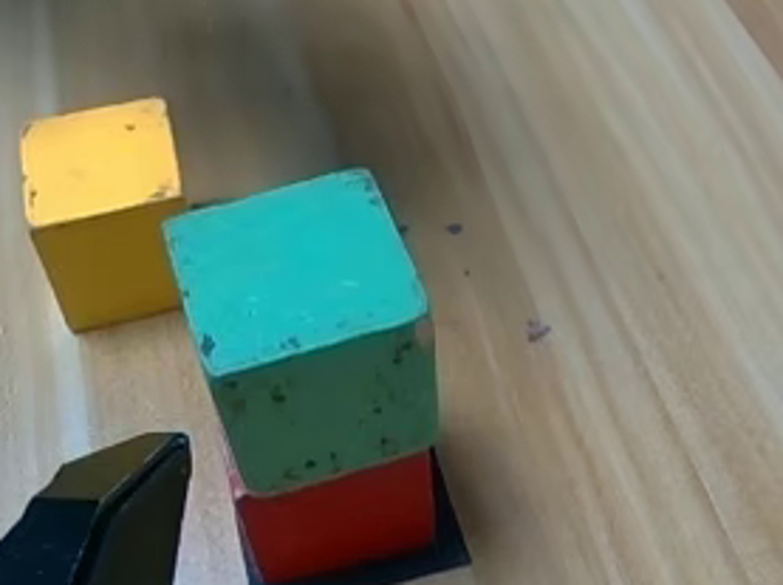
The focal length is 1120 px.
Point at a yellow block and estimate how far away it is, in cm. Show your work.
Pixel: (103, 182)
Opposite edges: (86, 110), (127, 318)
Size in the image = sqrt((127 - 86)**2 + (318 - 110)**2) = 212 px
Real size ~ 5.5 cm
Depth = focal length * real size / size in the image = 1120 * 5.5 / 212 = 29.1 cm
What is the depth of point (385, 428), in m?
0.212
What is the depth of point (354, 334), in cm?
19.1
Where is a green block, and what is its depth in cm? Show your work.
Pixel: (303, 298)
Opposite edges: (272, 193), (356, 468)
Size in the image = sqrt((356 - 272)**2 + (468 - 193)**2) = 288 px
Real size ~ 5.5 cm
Depth = focal length * real size / size in the image = 1120 * 5.5 / 288 = 21.4 cm
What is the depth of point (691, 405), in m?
0.270
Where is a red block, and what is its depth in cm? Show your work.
Pixel: (366, 515)
Opposite edges: (243, 523), (435, 517)
Size in the image = sqrt((435 - 243)**2 + (523 - 517)**2) = 192 px
Real size ~ 4.2 cm
Depth = focal length * real size / size in the image = 1120 * 4.2 / 192 = 24.5 cm
